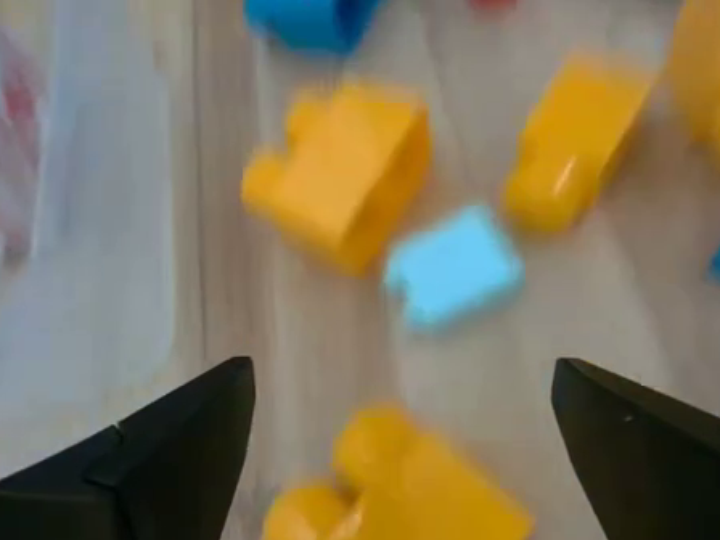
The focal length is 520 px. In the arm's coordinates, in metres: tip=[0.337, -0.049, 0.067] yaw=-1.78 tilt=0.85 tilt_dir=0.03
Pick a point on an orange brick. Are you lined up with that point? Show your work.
Orange brick: at (391, 505)
Where the gripper would land if lowered straight down: (445, 437)
Offset right in the picture ≈ -0.016 m
Offset up in the picture ≈ -0.019 m
Picture right, in the arm's axes = (cos(yaw), sin(yaw)) = (cos(-1.78), sin(-1.78)) = (-0.208, -0.978)
Picture up, in the arm's axes = (-sin(yaw), cos(yaw)) = (0.978, -0.208)
Move = offset right × picture right + offset up × picture up = -0.016 × (-0.208, -0.978) + (-0.019) × (0.978, -0.208) = (-0.015, 0.020) m
New position = tip + move = (0.337, -0.049) + (-0.015, 0.020) = (0.322, -0.029) m
Length of the move = √((-0.015)² + 0.020²) = 0.025 m
Lined up (within 0.02 m)? 0.025 ≥ 0.02, so no
